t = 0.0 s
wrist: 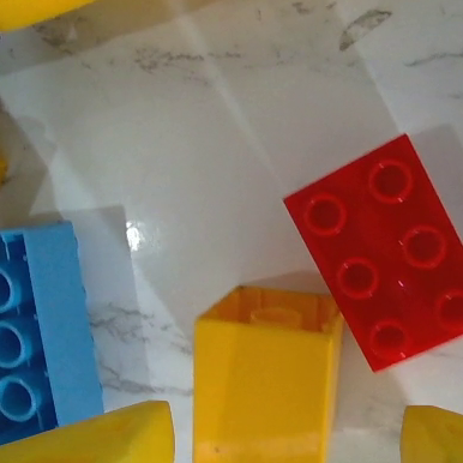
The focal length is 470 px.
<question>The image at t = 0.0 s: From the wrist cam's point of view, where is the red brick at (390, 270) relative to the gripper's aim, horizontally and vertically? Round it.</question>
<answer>Right by 2 cm / up by 2 cm</answer>
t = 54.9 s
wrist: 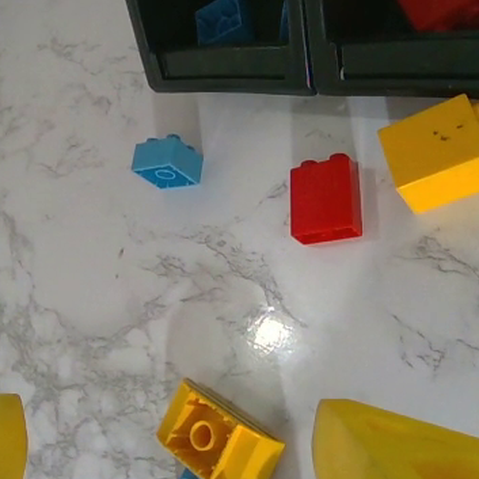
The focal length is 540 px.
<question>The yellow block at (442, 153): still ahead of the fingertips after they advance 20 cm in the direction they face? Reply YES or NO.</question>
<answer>NO</answer>
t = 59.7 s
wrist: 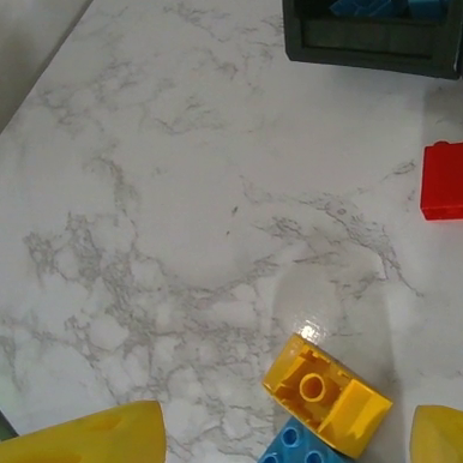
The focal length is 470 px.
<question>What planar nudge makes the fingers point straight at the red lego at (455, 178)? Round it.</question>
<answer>Right by 9 cm / up by 0 cm</answer>
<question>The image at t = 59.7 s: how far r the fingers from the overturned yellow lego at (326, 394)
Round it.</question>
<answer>14 cm</answer>
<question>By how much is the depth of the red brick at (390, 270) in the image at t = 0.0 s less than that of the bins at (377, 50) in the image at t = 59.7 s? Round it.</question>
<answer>17 cm</answer>
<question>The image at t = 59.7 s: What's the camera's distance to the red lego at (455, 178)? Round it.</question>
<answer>24 cm</answer>
